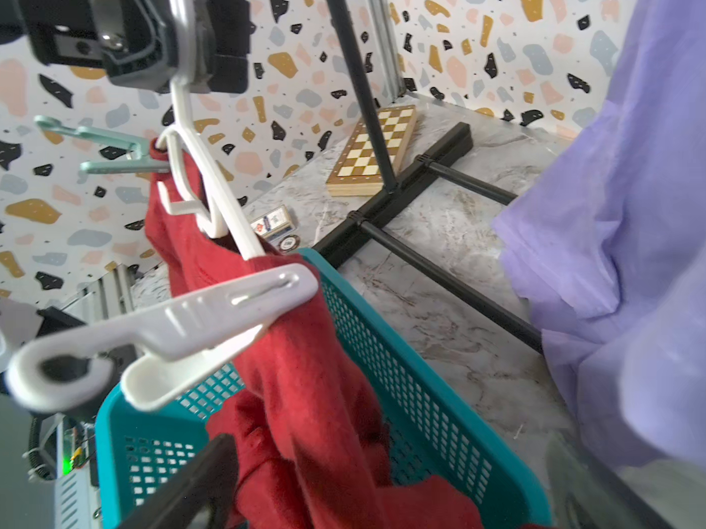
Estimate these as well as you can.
the teal tray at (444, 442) side relative to gripper (left/right):
right
the teal tray forward offset from the gripper tips along the gripper's pointing direction (centimeters):
13
